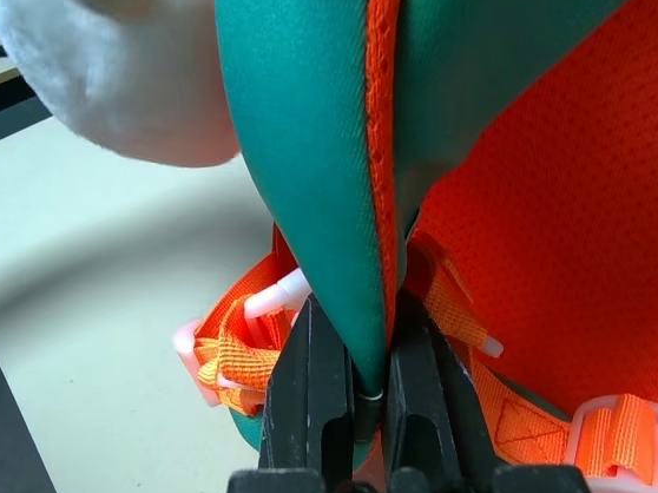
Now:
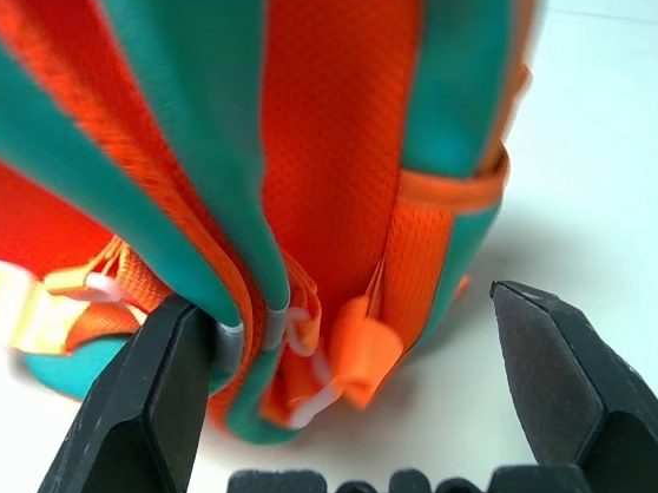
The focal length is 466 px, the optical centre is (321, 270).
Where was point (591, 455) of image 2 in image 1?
on the gripper
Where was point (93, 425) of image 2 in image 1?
on the gripper
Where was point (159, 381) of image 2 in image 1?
on the gripper
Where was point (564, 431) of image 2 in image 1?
on the gripper
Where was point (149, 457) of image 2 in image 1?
on the gripper
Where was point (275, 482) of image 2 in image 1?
on the gripper
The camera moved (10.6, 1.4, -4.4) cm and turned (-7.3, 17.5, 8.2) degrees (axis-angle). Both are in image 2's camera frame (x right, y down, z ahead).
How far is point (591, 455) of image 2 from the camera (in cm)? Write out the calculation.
Match in image 1: it moves with the camera, so can't triangulate
Estimated depth ≈ 8.2 cm
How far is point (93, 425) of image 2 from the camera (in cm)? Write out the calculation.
Match in image 1: it moves with the camera, so can't triangulate
Estimated depth ≈ 7.5 cm
